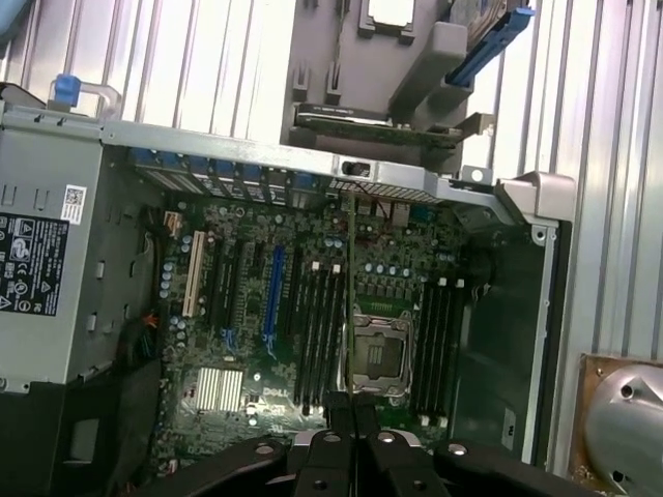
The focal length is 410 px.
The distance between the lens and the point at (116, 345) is 13.5 in.
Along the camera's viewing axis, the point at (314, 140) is 17.0 in out.
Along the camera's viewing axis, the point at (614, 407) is 17.8 in out.
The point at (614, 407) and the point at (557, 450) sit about 3.3 in from each other.
